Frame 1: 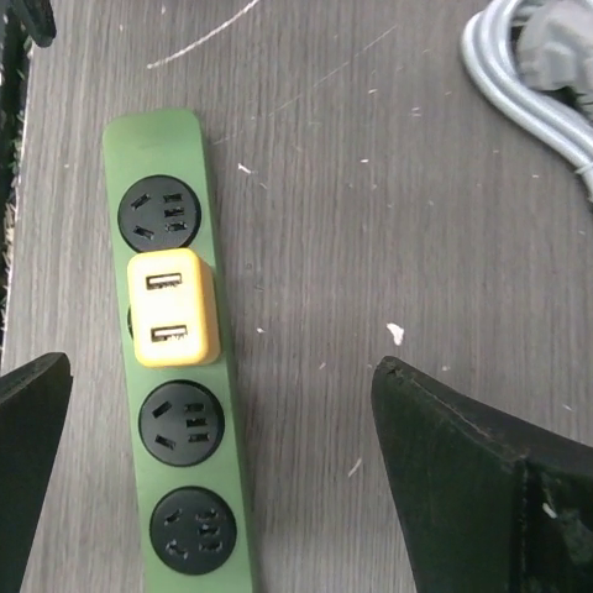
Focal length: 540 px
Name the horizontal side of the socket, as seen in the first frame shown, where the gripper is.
Right.
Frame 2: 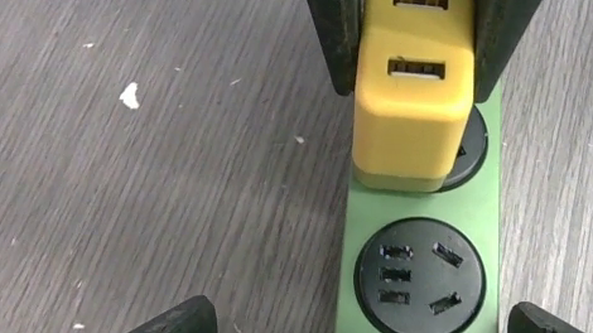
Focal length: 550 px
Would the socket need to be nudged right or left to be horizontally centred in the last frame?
Left.
